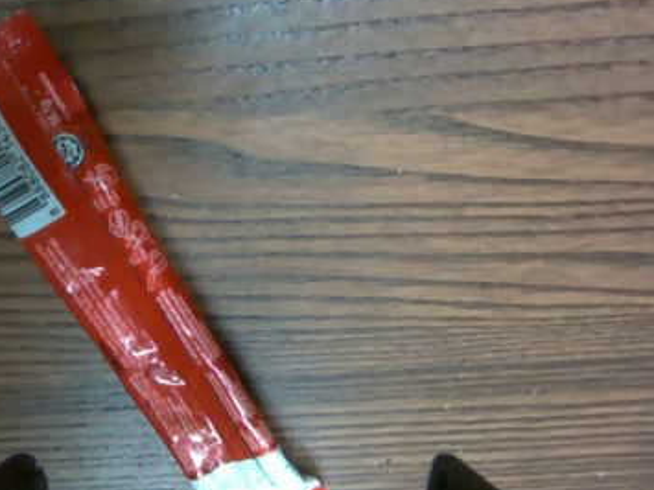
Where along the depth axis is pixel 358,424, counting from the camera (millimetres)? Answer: The depth is 182 mm.
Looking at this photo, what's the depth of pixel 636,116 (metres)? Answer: The camera is 0.175 m from pixel 636,116.
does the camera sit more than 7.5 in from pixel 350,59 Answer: Nope
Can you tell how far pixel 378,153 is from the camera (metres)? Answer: Depth: 0.158 m.
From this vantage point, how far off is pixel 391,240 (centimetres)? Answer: Roughly 16.7 cm.
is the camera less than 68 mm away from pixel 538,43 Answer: Nope
